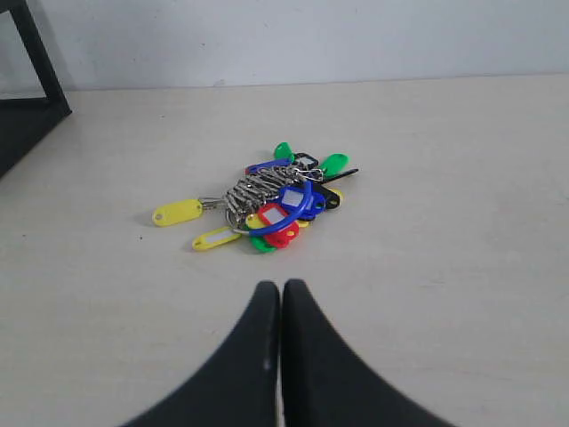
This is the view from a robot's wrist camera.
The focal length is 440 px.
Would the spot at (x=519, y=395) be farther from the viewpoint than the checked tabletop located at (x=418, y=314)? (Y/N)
checked tabletop not visible
Tell which is farther away: the pale beige tabletop located at (x=461, y=222) or the spot at (x=439, y=107).
the spot at (x=439, y=107)
Locate the white wall and estimate the distance from the camera (cm).
(x=312, y=40), 62.1 cm
how far away is the spot at (x=358, y=140) from the camera in this shot
51.5 cm
